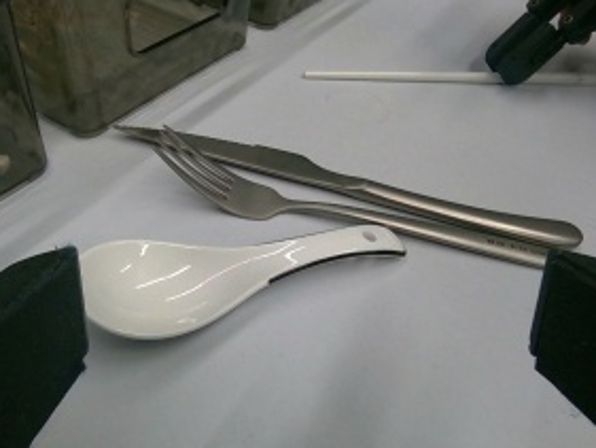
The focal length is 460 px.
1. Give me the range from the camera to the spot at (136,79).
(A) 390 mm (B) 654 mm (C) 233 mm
(C)
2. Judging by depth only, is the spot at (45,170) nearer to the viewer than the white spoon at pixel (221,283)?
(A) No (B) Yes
(A)
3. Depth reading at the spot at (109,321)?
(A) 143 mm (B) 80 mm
(A)
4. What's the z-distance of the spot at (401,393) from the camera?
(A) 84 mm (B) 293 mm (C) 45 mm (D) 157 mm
(D)
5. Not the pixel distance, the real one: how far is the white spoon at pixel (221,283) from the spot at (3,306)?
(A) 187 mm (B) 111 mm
(B)
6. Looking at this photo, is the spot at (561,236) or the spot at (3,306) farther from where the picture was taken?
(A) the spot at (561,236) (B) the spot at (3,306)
(A)
